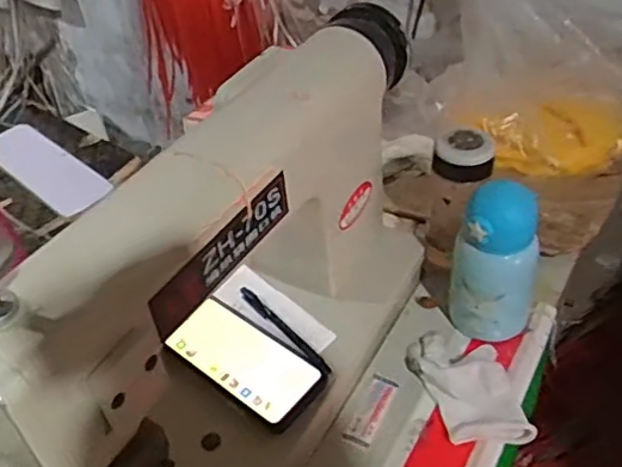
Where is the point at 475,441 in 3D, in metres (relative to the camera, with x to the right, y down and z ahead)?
(0.153, 0.193, 0.621)

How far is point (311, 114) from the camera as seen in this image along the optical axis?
66.8 centimetres

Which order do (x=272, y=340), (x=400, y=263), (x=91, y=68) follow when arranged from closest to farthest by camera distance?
1. (x=272, y=340)
2. (x=400, y=263)
3. (x=91, y=68)

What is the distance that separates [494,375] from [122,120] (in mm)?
1351

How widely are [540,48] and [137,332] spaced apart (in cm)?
79.9

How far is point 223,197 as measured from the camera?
483mm

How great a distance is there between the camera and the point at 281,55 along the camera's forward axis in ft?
2.12

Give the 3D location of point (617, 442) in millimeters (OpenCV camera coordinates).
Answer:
(545, 372, 1199)

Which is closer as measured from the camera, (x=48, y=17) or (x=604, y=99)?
(x=604, y=99)

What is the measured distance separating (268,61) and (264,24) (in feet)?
1.94

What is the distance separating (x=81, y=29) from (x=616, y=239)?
1289mm

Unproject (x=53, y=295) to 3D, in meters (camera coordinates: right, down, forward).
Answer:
(-0.157, 0.038, 0.398)

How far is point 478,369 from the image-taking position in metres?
0.66

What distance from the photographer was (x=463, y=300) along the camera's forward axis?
0.71 m

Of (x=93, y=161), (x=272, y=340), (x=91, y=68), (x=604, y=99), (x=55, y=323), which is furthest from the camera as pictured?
(x=91, y=68)

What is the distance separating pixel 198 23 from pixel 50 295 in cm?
87.4

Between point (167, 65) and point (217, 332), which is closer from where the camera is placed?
point (217, 332)

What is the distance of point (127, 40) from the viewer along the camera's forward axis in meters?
1.54

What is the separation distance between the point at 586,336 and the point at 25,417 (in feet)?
3.99

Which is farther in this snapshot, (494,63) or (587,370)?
(587,370)

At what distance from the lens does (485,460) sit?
0.61 metres

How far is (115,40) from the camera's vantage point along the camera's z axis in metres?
1.57

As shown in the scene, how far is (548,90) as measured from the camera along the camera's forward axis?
40.14 inches
